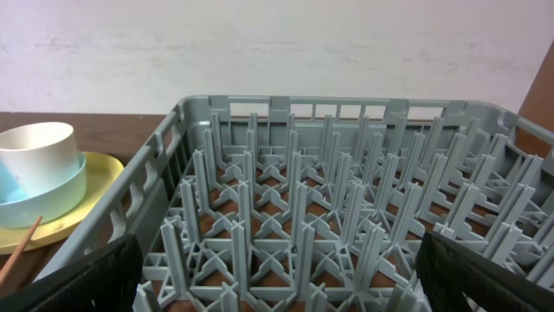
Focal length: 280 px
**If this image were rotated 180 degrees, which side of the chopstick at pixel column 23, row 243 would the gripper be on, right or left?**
left

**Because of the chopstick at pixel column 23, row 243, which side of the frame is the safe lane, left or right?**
right

